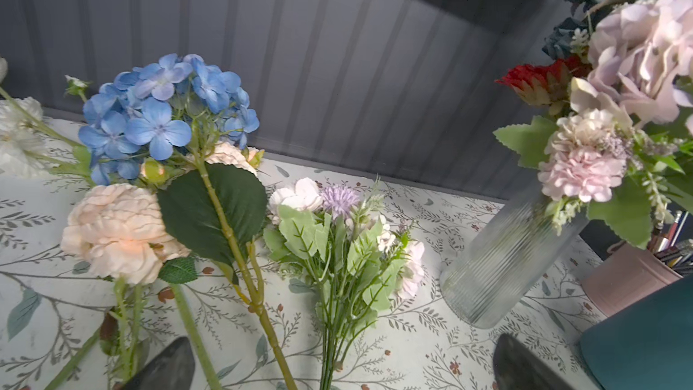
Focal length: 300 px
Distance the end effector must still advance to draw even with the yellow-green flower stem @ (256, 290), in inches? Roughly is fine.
5 in from the fingertips.
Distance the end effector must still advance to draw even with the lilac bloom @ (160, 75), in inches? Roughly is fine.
9 in from the fingertips.
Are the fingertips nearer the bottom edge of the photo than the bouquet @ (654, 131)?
Yes.
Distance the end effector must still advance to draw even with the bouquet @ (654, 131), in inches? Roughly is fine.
4 in from the fingertips.
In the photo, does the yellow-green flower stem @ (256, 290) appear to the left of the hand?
Yes
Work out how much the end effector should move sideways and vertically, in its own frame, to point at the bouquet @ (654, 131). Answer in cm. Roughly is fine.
To center the bouquet @ (654, 131) on the tool axis, the gripper moves 18 cm to the right and 3 cm up.
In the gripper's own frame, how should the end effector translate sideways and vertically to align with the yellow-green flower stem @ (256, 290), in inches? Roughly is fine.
Move 3 in to the left and 5 in down.
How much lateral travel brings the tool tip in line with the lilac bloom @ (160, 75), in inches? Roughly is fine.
6 in to the left or so.
